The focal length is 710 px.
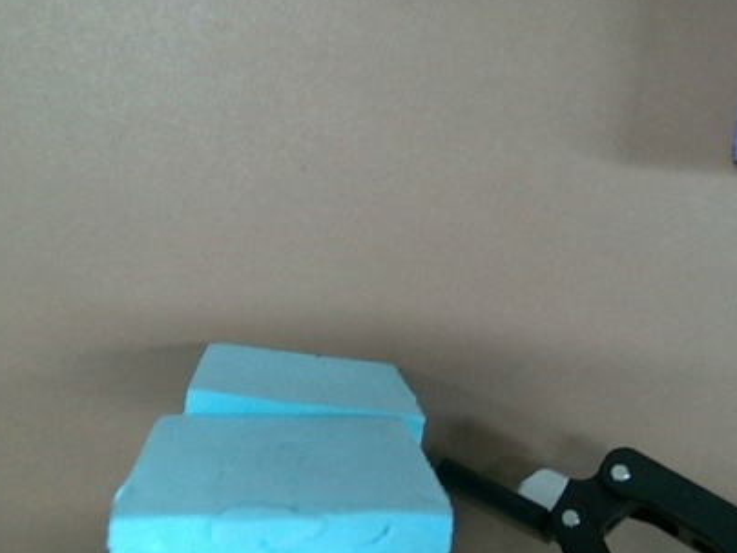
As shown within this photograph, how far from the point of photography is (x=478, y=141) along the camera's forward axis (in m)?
0.232

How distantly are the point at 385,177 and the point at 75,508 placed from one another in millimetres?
152

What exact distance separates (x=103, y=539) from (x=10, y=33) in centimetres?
16.5

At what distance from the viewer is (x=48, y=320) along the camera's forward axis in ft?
0.729

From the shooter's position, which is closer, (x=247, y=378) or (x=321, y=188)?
(x=247, y=378)

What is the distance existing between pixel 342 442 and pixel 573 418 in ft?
0.438

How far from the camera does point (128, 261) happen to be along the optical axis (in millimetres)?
223

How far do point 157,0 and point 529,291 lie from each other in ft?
0.487

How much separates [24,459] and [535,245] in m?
0.184

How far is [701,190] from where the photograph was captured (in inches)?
9.54

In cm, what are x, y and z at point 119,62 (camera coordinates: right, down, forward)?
(-7.6, -6.5, 21.6)

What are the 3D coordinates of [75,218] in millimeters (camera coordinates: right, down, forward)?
(-92, -18, 220)

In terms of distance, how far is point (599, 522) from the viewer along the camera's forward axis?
0.184 metres

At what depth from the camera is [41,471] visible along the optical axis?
0.227 m

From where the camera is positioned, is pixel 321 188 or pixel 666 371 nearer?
pixel 321 188

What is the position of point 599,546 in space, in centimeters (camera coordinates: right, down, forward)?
(6.0, 7.0, 18.0)

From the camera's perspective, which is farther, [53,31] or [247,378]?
[53,31]

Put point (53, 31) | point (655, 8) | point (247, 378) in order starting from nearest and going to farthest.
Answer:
point (247, 378) → point (53, 31) → point (655, 8)

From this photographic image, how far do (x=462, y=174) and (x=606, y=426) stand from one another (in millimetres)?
102

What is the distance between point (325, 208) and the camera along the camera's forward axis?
22.9cm

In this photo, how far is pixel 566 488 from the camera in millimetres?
194

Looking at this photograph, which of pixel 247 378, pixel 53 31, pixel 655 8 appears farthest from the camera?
pixel 655 8

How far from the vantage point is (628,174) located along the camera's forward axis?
239 millimetres
